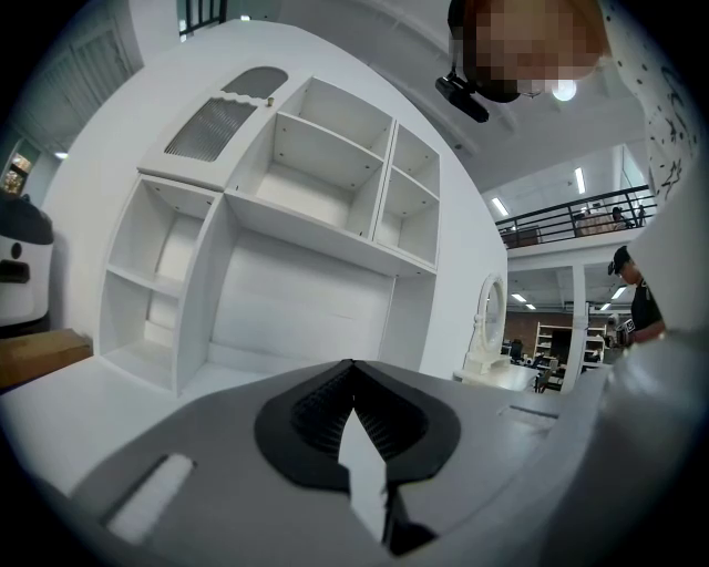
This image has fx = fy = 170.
Operator: Next: the spot at pixel [440, 174] or the spot at pixel [295, 218], which is closer to the camera? Tell me briefly.
Robot: The spot at pixel [295, 218], I think.
Operator: Distance between the spot at pixel [372, 334] and the spot at pixel [455, 263] please
Answer in a sentence.
Robot: It comes to 76.7 cm.
Operator: distance from camera to the spot at pixel [455, 263]? Answer in a sentence.
Robot: The camera is 102.7 cm from the spot at pixel [455, 263].
Operator: From this vantage point, how far off is the spot at pixel [334, 195]? Answer in a sentence.
Robot: Its depth is about 67.2 cm.
Operator: Let me know whether the spot at pixel [326, 336] is farther from the camera than 40 cm. (yes/no)
Robot: Yes.
